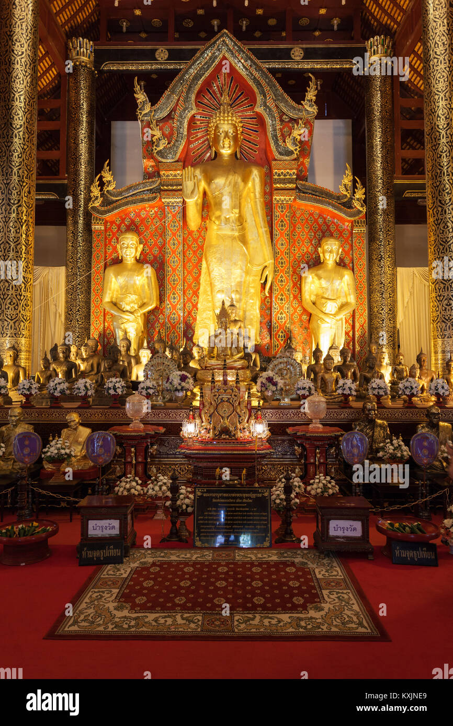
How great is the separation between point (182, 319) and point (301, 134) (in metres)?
4.08

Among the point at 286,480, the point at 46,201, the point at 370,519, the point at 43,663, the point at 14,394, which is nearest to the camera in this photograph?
the point at 43,663

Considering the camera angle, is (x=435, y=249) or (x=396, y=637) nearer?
(x=396, y=637)

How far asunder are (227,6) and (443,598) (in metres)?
13.1

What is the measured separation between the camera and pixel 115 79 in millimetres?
13477

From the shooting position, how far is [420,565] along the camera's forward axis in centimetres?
405

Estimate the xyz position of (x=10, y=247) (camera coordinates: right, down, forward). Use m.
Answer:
(-3.27, -1.74, 8.07)

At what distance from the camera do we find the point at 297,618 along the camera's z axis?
3.19 metres

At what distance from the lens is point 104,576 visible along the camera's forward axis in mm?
3854

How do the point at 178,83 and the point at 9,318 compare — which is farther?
the point at 178,83

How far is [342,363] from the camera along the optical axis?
8.50 m

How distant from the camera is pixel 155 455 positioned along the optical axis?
6547 millimetres

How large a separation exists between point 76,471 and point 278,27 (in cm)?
1216

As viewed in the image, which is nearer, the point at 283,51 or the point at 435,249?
the point at 435,249

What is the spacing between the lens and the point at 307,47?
11188mm

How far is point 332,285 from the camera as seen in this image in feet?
32.4

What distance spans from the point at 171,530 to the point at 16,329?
472 cm

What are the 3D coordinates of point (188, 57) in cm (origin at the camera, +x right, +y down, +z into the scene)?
(-80, -640, 1118)

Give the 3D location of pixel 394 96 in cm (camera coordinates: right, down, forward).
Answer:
(356, -563, 1130)

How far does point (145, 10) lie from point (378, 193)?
6836 mm

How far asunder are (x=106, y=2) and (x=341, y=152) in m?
6.29

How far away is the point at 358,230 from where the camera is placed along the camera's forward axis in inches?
407

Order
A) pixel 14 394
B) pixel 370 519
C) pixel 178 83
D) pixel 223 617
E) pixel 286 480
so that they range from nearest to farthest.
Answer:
pixel 223 617
pixel 286 480
pixel 370 519
pixel 14 394
pixel 178 83
